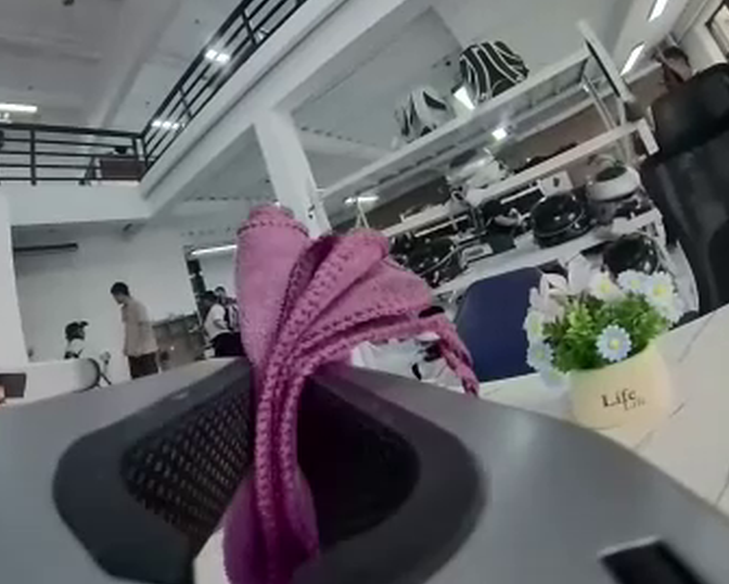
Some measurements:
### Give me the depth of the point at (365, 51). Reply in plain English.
Estimated at 6.2 ft.

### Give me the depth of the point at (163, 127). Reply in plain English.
Estimated at 11.1 ft.

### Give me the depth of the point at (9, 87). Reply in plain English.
Estimated at 9.1 ft.

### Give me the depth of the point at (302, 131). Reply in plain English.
Estimated at 10.8 ft.

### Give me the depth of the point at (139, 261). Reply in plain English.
Estimated at 13.3 ft.

